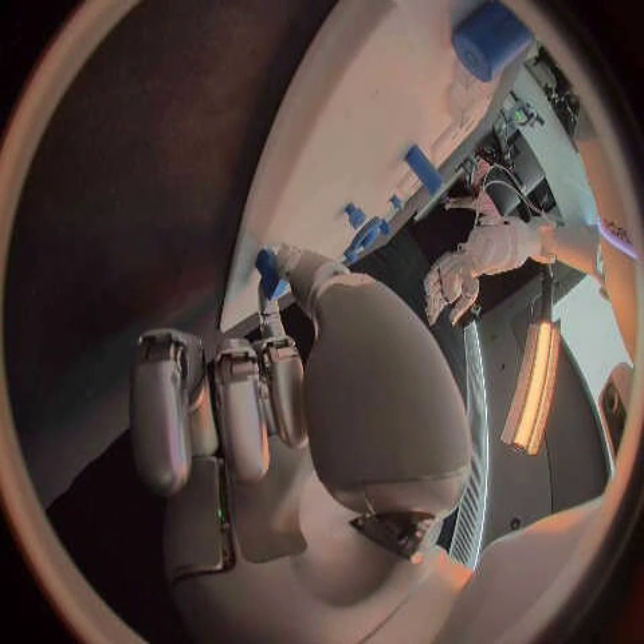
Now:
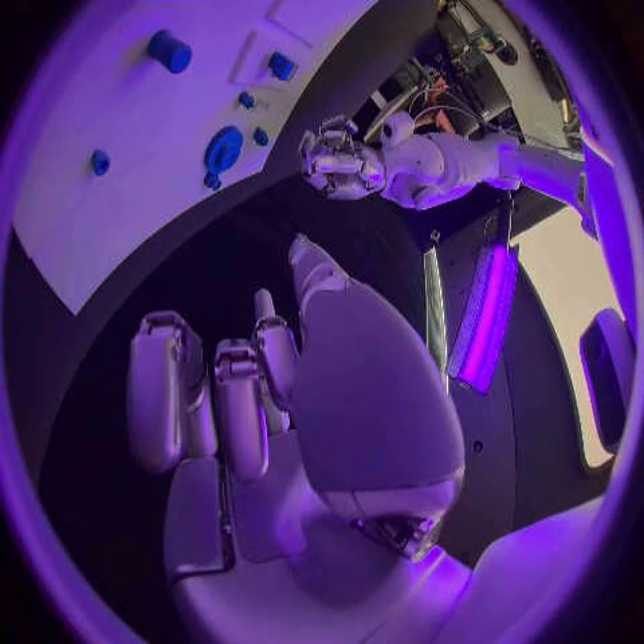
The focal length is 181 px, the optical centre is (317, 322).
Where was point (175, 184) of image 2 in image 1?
[333, 250]
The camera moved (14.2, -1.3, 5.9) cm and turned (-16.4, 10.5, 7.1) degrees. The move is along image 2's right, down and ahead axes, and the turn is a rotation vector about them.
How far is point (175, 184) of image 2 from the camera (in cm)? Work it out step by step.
Same point in image 1: (333, 250)
Lens distortion: too large to triangulate
Depth by eye ~ 15.7 cm
